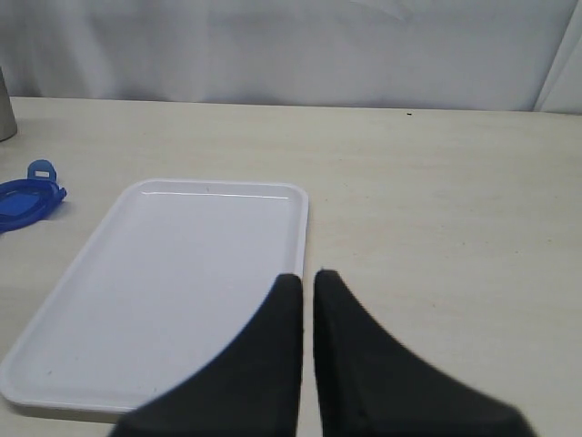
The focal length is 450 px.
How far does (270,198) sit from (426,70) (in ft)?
1.093

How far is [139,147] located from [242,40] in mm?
219

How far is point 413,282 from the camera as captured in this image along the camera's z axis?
1.284ft

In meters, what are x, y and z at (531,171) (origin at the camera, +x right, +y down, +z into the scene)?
(0.290, -0.033, 0.543)

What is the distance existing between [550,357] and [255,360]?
0.334 meters

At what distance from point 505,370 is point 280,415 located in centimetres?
32.2

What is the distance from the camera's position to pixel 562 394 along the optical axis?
0.305 meters

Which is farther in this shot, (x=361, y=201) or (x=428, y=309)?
(x=361, y=201)

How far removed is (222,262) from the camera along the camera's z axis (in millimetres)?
411

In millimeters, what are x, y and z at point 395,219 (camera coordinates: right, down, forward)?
(110, 21, 467)

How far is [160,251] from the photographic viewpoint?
425 millimetres

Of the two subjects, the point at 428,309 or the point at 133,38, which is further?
the point at 133,38

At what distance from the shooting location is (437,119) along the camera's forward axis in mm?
669

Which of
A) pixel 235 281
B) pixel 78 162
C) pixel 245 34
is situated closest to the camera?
pixel 235 281

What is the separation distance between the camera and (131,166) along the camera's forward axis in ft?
1.852

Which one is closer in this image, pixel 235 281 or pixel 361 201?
pixel 235 281

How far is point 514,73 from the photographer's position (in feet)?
2.134

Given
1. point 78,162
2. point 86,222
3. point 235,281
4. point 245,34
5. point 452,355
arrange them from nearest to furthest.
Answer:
point 452,355
point 235,281
point 86,222
point 78,162
point 245,34

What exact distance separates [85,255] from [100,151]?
23.4 cm

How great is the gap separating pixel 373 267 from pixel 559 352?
153mm

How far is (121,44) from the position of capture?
2.280 feet

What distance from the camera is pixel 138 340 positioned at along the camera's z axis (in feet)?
1.122

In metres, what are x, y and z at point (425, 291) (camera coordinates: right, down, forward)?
(0.115, 0.078, 0.382)
